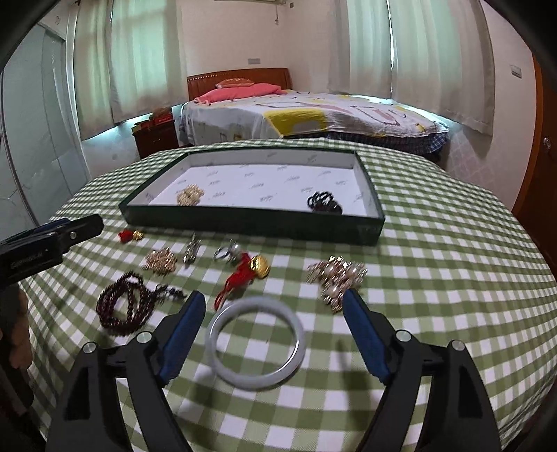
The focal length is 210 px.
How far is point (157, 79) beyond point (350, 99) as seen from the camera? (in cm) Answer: 29.8 cm.
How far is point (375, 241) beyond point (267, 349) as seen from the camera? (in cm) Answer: 6.4 cm.
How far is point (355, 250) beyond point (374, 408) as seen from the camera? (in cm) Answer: 10.9 cm.
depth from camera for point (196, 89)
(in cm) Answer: 188.6 cm.
